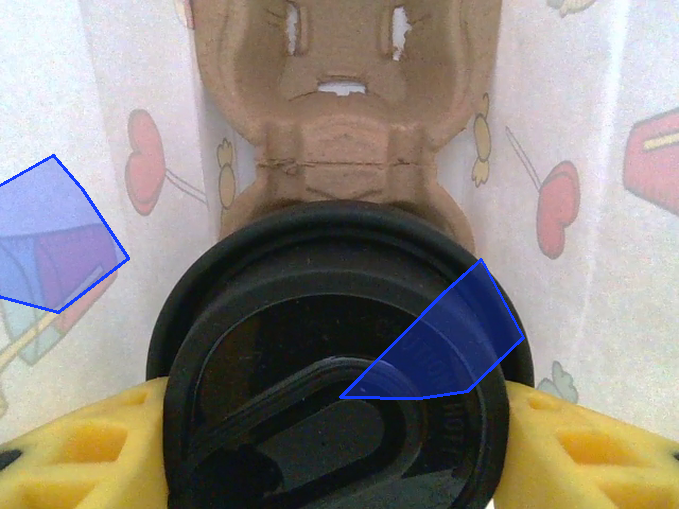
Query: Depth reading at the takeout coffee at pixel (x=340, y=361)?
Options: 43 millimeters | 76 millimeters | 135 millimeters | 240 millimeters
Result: 76 millimeters
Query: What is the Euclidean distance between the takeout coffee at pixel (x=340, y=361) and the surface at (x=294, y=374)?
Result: 9 millimeters
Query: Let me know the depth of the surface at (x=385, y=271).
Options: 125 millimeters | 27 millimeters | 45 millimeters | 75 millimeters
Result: 75 millimeters
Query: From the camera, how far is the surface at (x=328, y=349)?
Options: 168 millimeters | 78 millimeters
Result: 78 millimeters
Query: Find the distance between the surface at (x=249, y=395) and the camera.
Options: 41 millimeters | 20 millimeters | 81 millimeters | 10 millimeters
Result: 81 millimeters
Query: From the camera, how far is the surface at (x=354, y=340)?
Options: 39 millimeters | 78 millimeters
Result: 78 millimeters
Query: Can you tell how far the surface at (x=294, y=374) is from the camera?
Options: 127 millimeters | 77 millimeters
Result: 77 millimeters
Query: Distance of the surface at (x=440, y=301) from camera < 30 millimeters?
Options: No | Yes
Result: No
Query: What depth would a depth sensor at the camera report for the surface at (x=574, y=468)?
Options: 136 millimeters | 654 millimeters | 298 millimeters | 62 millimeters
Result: 62 millimeters
